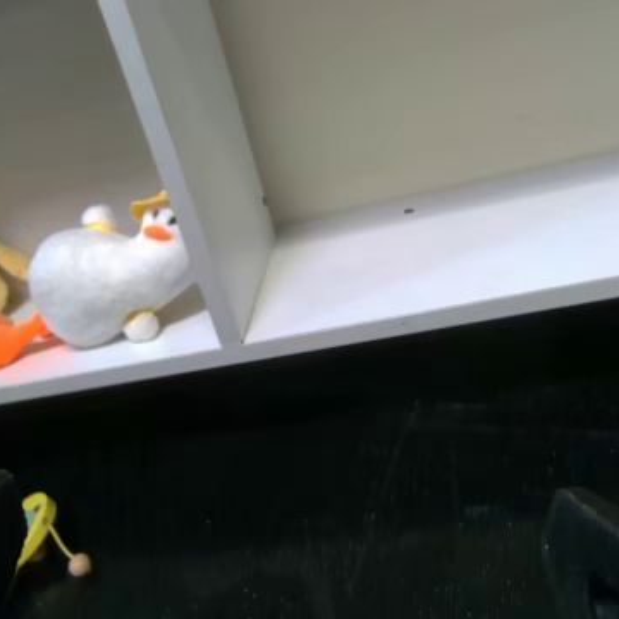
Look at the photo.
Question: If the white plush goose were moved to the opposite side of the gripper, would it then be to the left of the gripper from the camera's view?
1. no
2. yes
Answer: 1

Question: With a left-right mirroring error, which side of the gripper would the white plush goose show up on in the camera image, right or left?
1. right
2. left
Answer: 1

